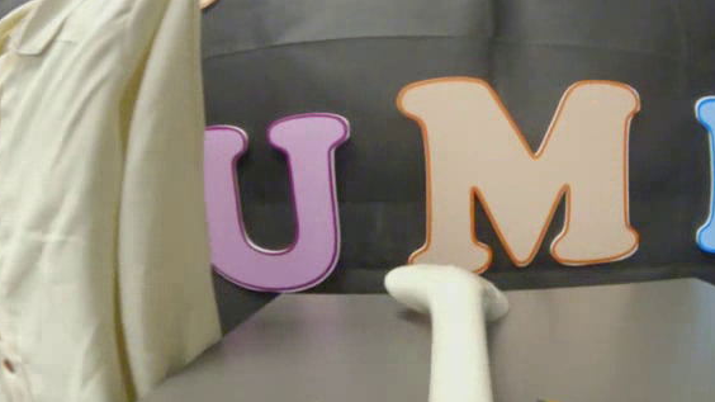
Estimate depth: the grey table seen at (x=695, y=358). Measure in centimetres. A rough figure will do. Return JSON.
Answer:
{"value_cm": 21}
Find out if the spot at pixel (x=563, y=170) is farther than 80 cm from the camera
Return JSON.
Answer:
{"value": false}
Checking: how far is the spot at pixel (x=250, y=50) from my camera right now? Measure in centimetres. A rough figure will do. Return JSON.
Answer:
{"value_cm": 60}
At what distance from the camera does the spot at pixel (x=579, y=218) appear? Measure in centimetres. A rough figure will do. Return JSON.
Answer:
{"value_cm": 53}
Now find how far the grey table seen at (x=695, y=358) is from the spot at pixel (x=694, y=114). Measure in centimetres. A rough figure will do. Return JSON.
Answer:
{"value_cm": 50}
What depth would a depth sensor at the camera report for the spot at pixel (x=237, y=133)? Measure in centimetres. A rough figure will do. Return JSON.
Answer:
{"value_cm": 61}
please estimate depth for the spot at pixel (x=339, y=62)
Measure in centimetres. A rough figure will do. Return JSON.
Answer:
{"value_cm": 58}
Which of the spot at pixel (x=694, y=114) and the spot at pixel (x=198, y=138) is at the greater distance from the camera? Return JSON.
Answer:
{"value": "spot at pixel (x=694, y=114)"}
